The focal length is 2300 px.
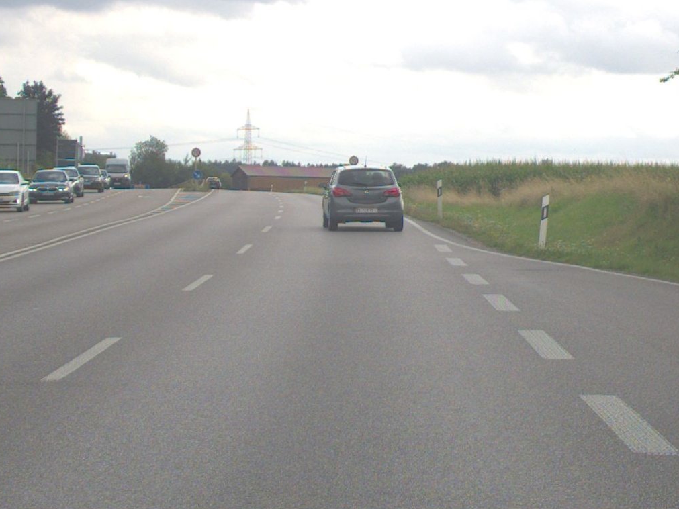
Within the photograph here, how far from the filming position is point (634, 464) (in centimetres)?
1186

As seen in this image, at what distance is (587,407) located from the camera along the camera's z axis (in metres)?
14.6

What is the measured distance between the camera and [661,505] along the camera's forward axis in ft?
34.4

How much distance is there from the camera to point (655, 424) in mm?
13666

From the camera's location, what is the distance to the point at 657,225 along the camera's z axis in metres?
46.4

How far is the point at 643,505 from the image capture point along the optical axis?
10.5m

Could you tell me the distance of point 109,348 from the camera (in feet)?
61.1

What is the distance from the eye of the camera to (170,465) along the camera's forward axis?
11.7 m

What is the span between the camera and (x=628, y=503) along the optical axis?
1055cm

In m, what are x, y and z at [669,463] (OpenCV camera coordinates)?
(1.69, 1.06, 11.78)
